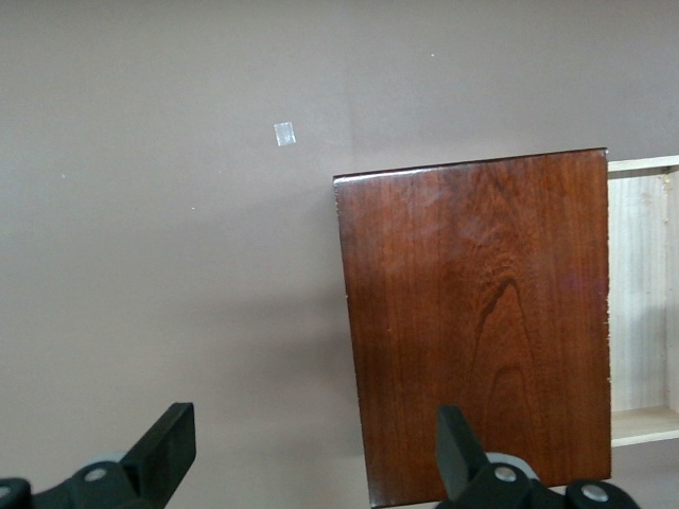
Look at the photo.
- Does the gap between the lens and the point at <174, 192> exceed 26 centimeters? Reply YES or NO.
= YES.
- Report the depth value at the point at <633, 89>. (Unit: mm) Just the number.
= 573
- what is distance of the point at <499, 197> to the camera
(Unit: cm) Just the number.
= 38.0
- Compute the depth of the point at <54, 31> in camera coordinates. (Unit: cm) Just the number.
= 53.8
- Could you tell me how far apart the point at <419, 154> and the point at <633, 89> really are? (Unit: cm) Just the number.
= 31.5
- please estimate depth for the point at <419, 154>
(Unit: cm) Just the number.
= 57.6
